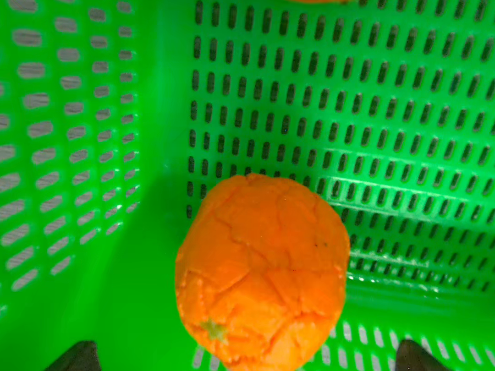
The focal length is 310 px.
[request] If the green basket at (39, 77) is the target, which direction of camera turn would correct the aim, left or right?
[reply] left
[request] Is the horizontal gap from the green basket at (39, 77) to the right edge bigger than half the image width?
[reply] yes
